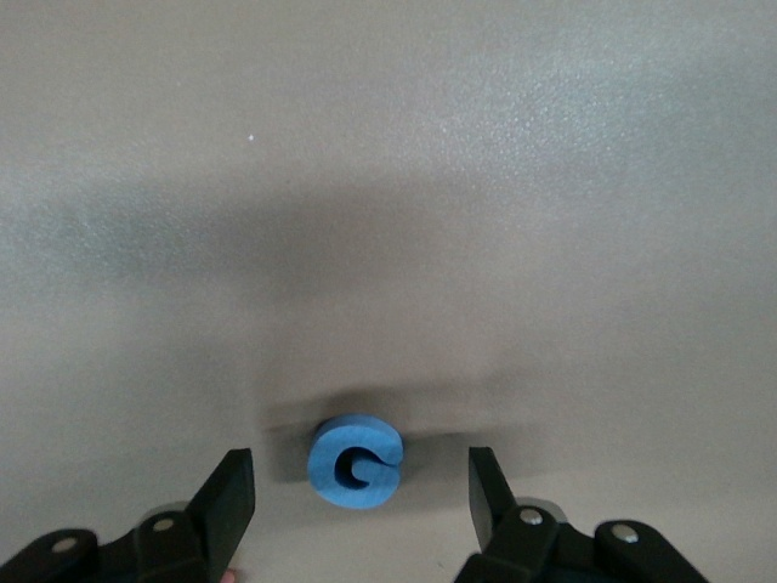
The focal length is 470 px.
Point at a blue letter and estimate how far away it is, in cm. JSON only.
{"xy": [355, 462], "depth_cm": 15.3}
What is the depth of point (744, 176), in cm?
13.9
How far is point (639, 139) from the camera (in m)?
0.14
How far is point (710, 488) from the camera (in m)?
0.16
